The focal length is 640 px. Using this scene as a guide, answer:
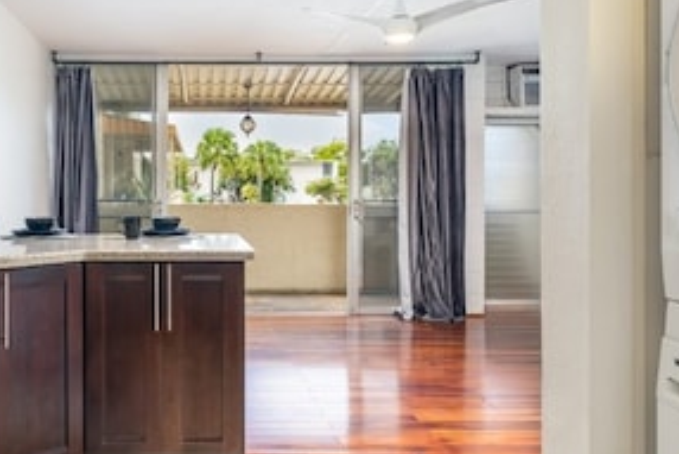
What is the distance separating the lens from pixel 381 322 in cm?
590

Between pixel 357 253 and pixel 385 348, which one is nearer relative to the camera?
pixel 385 348

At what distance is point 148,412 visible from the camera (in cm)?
250

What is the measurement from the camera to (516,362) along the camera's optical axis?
15.6ft

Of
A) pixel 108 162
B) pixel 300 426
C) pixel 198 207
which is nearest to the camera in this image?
pixel 300 426

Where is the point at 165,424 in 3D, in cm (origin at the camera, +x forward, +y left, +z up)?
(252, 71, -79)

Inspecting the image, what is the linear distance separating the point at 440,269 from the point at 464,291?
0.32 meters

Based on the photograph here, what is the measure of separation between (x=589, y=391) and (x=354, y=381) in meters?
2.53

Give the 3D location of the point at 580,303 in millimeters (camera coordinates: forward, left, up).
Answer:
(1666, -527, -170)

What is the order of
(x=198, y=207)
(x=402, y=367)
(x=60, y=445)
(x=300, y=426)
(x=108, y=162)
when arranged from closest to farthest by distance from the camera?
(x=60, y=445) → (x=300, y=426) → (x=402, y=367) → (x=108, y=162) → (x=198, y=207)

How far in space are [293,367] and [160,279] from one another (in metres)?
1.95

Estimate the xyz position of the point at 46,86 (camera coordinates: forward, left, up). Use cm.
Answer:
(528, 263, 125)

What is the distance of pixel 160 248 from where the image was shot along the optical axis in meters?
2.56

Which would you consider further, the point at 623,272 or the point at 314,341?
the point at 314,341

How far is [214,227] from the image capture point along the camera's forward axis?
23.8 ft

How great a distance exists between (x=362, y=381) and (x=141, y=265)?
199 centimetres

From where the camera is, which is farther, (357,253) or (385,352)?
(357,253)

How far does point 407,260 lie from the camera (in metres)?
6.13

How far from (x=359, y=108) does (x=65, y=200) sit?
9.33ft

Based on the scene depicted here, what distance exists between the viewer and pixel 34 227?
10.4ft

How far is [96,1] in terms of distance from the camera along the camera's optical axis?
397cm

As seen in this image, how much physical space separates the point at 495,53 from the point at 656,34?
4.84 metres

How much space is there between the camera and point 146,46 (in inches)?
207
